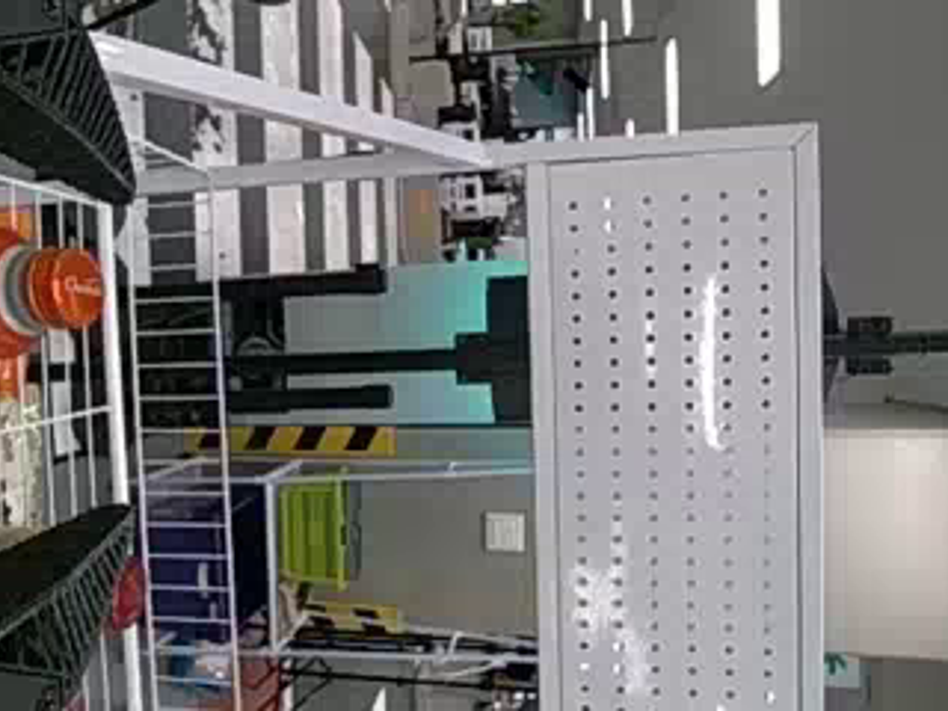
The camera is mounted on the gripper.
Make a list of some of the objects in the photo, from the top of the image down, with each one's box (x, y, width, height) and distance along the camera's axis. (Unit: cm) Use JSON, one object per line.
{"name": "white perforated metal rack", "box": [98, 39, 726, 672], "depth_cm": 45.1}
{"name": "green plastic crate", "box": [281, 483, 77, 107], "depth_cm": 192.8}

